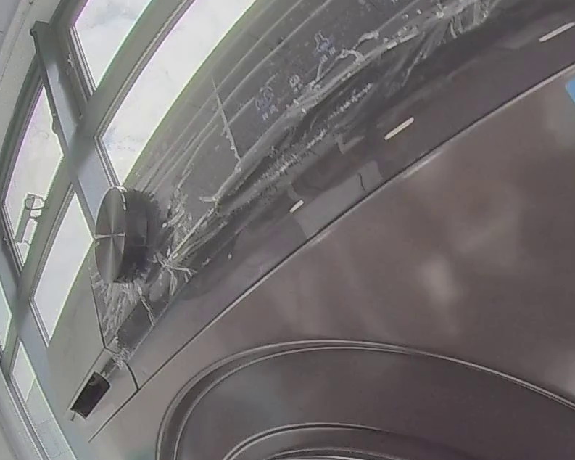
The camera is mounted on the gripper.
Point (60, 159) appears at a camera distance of 184.5 cm.
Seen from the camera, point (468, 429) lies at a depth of 13.1 cm.
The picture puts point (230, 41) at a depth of 20.0 cm.
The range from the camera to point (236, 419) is 22.1 cm.
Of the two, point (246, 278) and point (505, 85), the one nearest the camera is point (505, 85).
